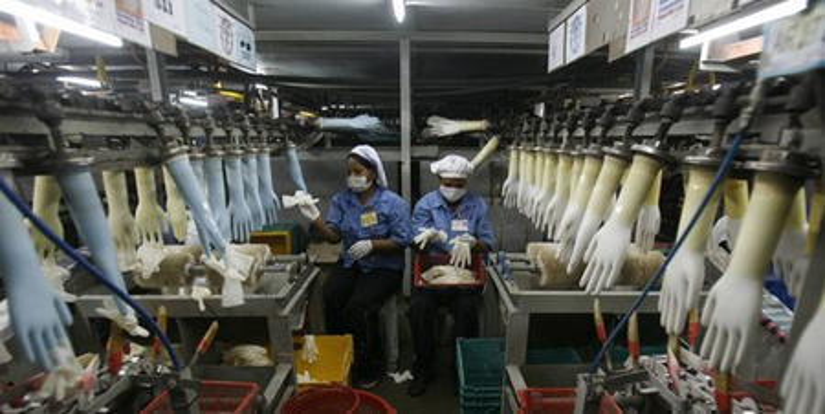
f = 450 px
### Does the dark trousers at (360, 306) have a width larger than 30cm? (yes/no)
Yes.

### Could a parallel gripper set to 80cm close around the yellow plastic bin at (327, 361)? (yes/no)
Yes.

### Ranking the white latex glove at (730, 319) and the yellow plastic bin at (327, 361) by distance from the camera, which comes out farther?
The yellow plastic bin.

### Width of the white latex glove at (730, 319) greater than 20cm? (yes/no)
No.

